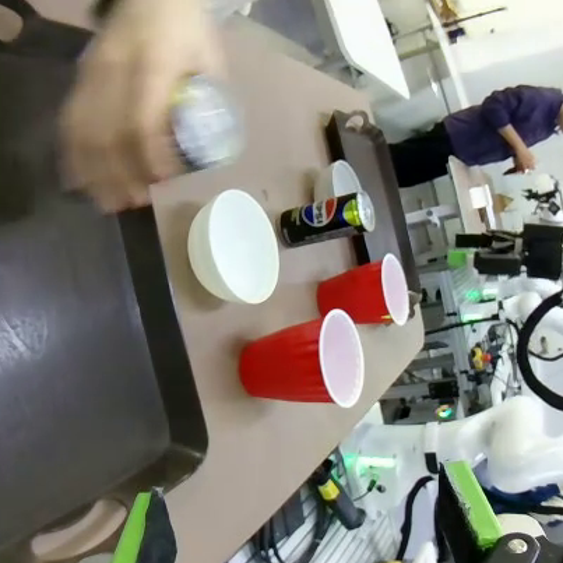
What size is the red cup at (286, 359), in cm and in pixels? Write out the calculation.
True span ≈ 12.7 cm
Edges: (240, 359), (362, 359)
Span in pixels = 362 − 240 = 122 px
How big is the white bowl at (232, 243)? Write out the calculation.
True span ≈ 10.8 cm
Edges: (233, 190), (233, 302)
Span in pixels = 302 − 190 = 112 px
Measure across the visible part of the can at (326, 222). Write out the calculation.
True span ≈ 4.6 cm
Edges: (322, 201), (330, 238)
Span in pixels = √((330 − 322)² + (238 − 201)²) = 38 px
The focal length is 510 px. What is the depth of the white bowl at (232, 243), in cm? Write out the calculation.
Depth = focal length × true span / span in pixels = 510 × 10.8 / 112 = 49.2 cm
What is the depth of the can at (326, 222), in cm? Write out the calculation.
Depth = focal length × true span / span in pixels = 510 × 4.6 / 38 = 61.7 cm
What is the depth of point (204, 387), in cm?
47.0
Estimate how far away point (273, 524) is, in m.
0.735
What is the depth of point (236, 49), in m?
0.628
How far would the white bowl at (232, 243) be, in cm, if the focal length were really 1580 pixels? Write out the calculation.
Depth = focal length × true span / span in pixels = 1580 × 10.8 / 112 = 152.4 cm
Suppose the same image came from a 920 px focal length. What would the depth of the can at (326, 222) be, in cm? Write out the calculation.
Depth = focal length × true span / span in pixels = 920 × 4.6 / 38 = 111.4 cm
